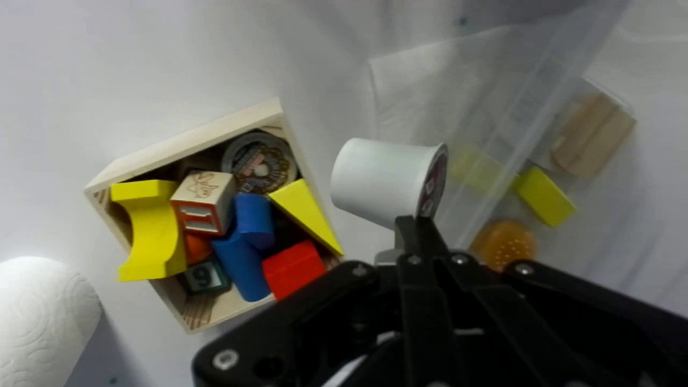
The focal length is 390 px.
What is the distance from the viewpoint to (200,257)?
0.276 meters

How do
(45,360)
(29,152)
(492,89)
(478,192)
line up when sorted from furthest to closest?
(478,192)
(492,89)
(29,152)
(45,360)

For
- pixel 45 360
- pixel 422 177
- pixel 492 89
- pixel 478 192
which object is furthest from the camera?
pixel 478 192

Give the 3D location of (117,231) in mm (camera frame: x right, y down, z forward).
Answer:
(-147, 23, 254)

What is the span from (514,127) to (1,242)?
1.391 ft

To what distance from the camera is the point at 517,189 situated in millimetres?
373

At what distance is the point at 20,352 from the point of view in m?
0.243

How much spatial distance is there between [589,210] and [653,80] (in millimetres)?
133

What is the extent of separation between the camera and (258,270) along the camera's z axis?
0.286 metres

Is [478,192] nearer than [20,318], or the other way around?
[20,318]

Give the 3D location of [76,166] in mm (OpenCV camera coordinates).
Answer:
(-198, -21, 290)

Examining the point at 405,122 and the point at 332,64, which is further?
the point at 405,122

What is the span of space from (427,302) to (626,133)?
1.201ft

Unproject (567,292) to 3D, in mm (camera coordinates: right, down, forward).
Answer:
(61, 27, 108)

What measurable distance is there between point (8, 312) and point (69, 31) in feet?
0.615

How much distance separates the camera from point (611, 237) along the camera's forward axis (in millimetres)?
430

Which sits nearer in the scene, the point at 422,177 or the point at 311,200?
the point at 422,177

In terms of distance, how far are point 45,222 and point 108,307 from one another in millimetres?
88

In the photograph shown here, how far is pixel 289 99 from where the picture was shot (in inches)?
11.93

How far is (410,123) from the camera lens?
1.080 ft

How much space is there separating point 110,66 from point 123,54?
1.3 cm

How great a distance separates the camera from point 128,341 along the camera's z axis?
356 millimetres

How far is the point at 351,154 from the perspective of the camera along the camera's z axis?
19.1 centimetres
